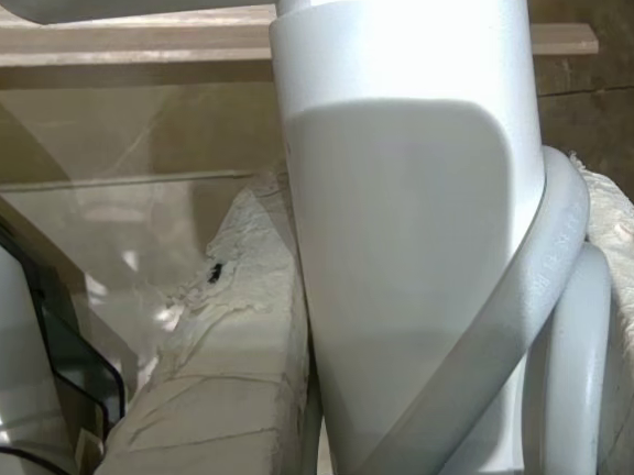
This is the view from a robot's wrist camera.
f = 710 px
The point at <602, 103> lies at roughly 529 millimeters from the camera.
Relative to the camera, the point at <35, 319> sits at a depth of 587 millimeters.
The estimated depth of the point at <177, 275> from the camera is 798 millimeters.
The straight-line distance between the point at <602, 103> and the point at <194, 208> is 443 millimeters.
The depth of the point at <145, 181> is 775 millimeters.
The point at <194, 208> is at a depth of 789 millimeters.
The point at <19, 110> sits 745 millimeters from the camera.
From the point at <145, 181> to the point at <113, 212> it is 46 millimeters.
